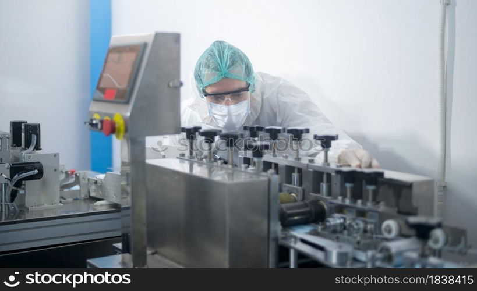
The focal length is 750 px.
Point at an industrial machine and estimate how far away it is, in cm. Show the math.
Location: (247, 187)
Endpoints: (87, 123), (466, 266)
Apparent size = √((466 − 87)² + (266 − 123)²) = 405 px
True size ≈ 99.7 cm
Distance from the camera = focal length × true size / apparent size = 750 × 99.7 / 405 = 184.6 cm
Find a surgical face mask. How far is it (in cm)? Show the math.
Location: (229, 114)
Endpoints: (209, 114), (249, 112)
Apparent size = √((249 − 209)² + (114 − 112)²) = 40 px
True size ≈ 14.2 cm
Distance from the camera = focal length × true size / apparent size = 750 × 14.2 / 40 = 266.2 cm
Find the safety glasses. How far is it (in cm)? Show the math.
Location: (228, 96)
Endpoints: (205, 99), (249, 94)
Apparent size = √((249 − 205)² + (99 − 94)²) = 44 px
True size ≈ 15.3 cm
Distance from the camera = focal length × true size / apparent size = 750 × 15.3 / 44 = 260.8 cm
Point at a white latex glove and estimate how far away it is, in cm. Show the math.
Location: (357, 158)
Endpoints: (338, 155), (378, 163)
Apparent size = √((378 − 338)² + (163 − 155)²) = 41 px
True size ≈ 11.0 cm
Distance from the camera = focal length × true size / apparent size = 750 × 11.0 / 41 = 201.2 cm
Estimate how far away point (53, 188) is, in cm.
258.1
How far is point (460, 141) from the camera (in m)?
2.35
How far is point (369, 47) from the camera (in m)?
2.64
